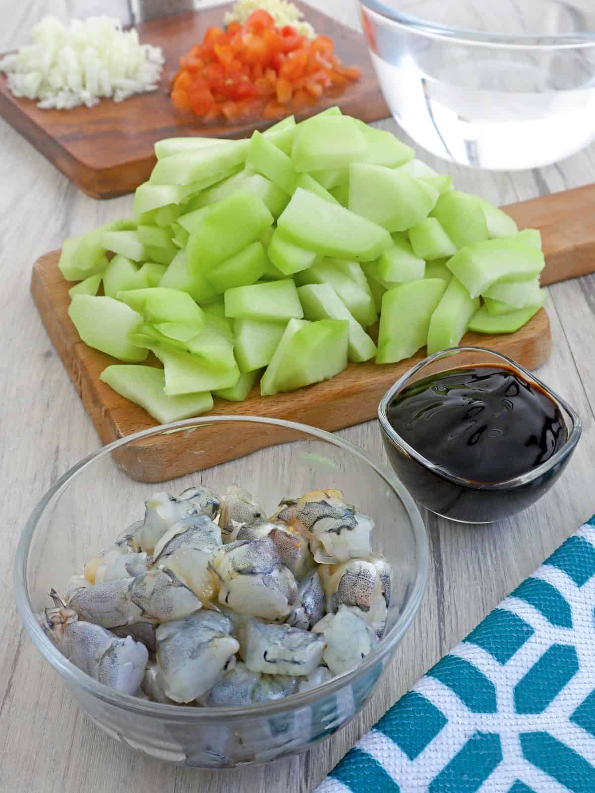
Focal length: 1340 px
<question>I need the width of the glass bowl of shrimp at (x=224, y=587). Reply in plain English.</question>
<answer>I'd say 144mm.</answer>
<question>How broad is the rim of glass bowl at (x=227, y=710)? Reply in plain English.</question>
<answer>About 140mm across.</answer>
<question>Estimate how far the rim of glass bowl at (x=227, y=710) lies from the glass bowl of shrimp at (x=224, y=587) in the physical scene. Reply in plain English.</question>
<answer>They're about 48mm apart.</answer>
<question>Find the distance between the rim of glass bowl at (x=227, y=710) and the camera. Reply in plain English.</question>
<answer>Its depth is about 429mm.</answer>
